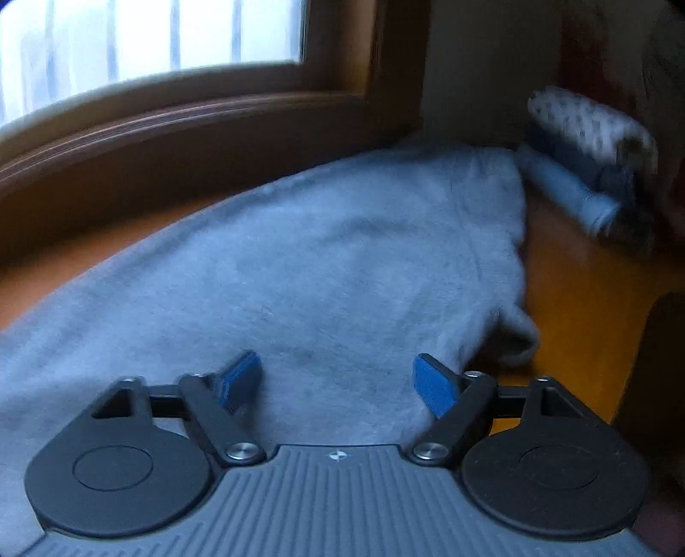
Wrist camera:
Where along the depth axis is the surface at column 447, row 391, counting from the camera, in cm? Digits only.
9.5
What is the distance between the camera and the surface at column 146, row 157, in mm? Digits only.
241
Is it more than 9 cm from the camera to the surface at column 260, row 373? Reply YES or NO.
YES.
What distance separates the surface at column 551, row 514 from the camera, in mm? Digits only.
35
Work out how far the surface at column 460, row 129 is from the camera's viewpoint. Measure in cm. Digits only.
52.9
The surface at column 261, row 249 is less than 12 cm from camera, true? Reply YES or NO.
NO.
